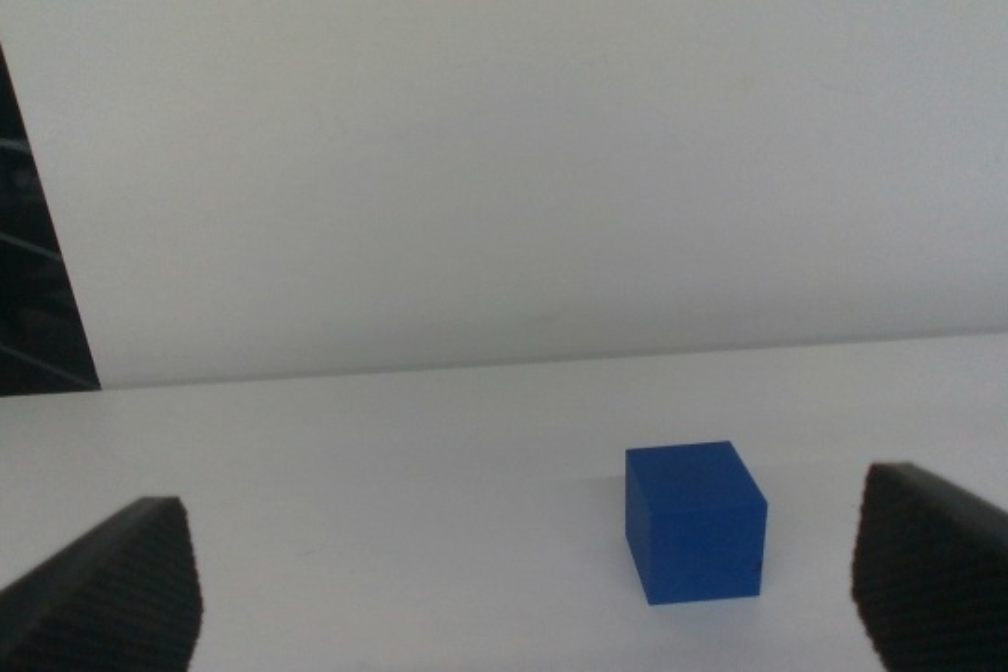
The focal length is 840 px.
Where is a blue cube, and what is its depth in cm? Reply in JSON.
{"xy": [695, 519], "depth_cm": 35.5}
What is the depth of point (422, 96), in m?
0.56
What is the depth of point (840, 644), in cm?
35.1
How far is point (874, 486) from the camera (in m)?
0.11
